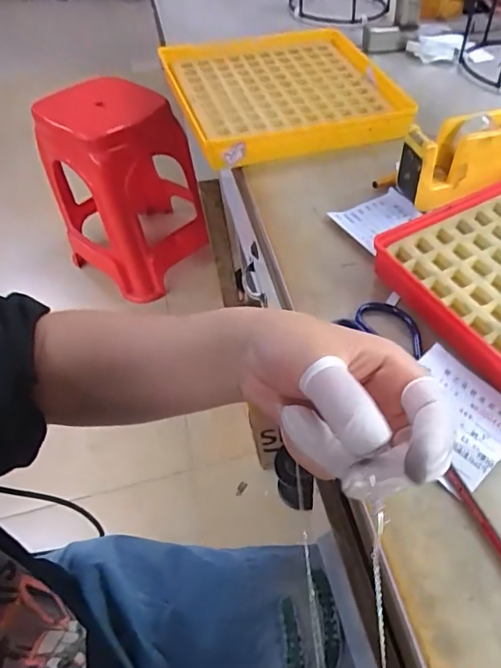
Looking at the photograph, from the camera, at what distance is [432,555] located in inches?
10.41

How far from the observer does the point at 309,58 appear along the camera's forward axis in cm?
70.4

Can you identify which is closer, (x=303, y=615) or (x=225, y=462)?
(x=303, y=615)

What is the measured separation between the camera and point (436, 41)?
28.49 inches

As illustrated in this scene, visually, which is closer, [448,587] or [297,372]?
[297,372]

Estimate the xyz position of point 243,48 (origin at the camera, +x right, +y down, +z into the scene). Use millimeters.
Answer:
(1, -386, 735)

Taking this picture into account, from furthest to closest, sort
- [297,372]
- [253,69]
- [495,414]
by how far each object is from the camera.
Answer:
[253,69] → [495,414] → [297,372]

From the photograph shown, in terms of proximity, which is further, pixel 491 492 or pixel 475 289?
pixel 475 289

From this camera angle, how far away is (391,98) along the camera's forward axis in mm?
612

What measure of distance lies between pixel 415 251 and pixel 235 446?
0.784 meters

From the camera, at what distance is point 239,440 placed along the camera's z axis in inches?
43.17

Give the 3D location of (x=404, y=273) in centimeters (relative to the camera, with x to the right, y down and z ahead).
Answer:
(13.2, -4.8, 39.2)

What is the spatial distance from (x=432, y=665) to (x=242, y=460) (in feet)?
2.881

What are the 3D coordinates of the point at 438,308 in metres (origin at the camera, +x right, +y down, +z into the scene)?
(0.153, -0.019, 0.366)

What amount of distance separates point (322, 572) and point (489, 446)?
0.232m

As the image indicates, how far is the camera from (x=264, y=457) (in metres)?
1.075

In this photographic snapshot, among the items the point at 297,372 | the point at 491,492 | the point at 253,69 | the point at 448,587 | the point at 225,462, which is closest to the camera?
the point at 297,372

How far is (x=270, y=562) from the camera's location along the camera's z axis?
1.532 feet

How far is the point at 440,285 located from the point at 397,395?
0.726 ft

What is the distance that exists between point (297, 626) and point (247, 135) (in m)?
0.536

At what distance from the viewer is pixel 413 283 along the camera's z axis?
0.384 metres

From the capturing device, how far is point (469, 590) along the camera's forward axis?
0.812 feet

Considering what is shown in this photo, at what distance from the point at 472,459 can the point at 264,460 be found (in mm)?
811
